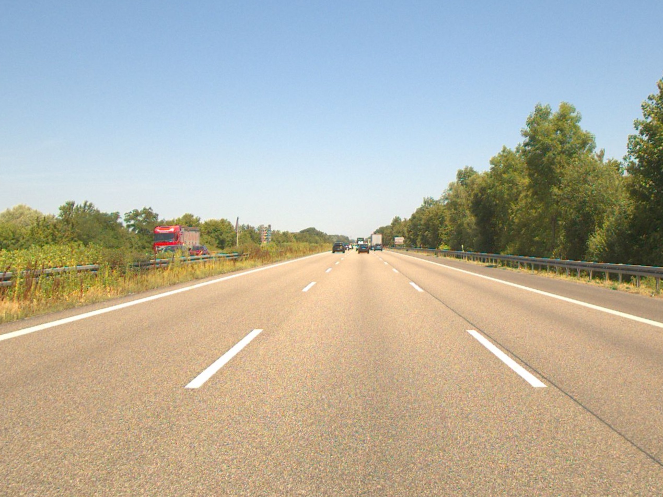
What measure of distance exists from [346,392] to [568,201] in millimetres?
37227

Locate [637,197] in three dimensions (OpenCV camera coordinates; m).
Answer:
(13.73, -2.19, 37.19)

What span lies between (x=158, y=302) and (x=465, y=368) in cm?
1325

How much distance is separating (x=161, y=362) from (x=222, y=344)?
1822 millimetres

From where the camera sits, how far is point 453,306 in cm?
1977

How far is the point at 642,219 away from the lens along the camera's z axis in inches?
1529

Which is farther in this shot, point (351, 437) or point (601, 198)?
point (601, 198)

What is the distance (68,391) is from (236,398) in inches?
72.0

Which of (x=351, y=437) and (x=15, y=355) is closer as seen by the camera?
(x=351, y=437)

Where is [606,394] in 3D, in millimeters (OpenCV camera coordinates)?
(2811, 1427, 8511)

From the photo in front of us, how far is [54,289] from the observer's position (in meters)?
21.0

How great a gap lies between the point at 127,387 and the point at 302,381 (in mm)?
1839

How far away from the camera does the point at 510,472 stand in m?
5.64

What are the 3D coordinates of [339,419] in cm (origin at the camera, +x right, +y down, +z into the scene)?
(8, 140, 729)

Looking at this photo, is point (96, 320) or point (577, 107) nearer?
point (96, 320)

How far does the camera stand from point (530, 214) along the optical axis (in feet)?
206

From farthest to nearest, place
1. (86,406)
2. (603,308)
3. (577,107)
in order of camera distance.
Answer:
(577,107), (603,308), (86,406)

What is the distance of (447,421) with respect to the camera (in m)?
7.19

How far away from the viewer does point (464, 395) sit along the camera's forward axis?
331 inches

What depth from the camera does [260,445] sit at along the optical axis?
6.40 m

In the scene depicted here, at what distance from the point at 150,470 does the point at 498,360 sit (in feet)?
20.1

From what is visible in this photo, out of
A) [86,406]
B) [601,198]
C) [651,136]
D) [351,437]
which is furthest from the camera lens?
[601,198]

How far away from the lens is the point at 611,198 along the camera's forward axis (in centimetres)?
4109
